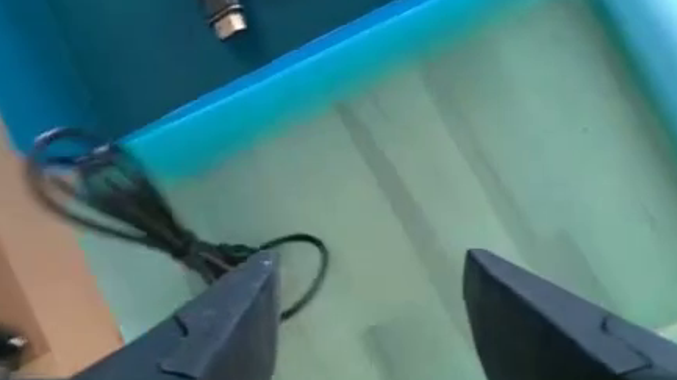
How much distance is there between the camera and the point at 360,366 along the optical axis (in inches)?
9.67

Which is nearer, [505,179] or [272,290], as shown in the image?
[272,290]

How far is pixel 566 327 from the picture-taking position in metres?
0.071

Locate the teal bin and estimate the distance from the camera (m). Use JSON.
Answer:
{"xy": [635, 152], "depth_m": 0.252}

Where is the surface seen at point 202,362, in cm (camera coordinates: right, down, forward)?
(-1.6, 2.1, 6.1)

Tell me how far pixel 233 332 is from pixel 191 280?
0.621ft

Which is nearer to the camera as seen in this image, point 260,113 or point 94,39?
point 260,113

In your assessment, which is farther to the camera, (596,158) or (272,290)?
(596,158)

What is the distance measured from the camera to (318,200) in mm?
251

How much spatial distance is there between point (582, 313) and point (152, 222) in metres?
0.161

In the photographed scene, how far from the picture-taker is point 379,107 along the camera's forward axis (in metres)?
0.254

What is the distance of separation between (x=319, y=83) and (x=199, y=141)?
0.058m

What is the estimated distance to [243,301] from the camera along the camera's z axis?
0.078 meters

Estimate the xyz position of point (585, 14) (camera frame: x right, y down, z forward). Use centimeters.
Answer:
(12.4, -8.8, 25.3)

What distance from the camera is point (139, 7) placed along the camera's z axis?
26.0 cm

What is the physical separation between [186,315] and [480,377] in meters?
0.207

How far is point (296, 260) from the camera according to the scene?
24.9 cm

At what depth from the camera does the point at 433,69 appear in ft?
0.837
